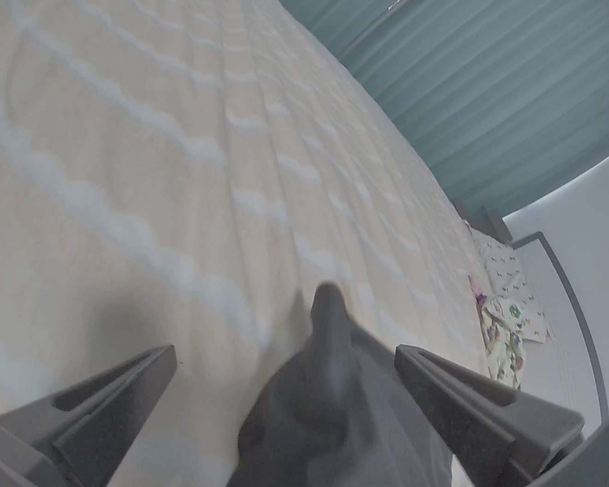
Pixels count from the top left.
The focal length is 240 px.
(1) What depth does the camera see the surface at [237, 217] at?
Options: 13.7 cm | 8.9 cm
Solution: 13.7 cm
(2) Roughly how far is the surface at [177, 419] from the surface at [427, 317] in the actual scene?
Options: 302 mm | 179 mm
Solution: 302 mm
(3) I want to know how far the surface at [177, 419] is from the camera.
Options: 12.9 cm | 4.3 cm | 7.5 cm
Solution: 7.5 cm
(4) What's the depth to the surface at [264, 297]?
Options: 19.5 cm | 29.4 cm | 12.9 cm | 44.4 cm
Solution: 12.9 cm
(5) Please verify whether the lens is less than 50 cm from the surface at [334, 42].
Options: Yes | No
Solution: No
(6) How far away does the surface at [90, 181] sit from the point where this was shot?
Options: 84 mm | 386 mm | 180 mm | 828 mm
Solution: 84 mm
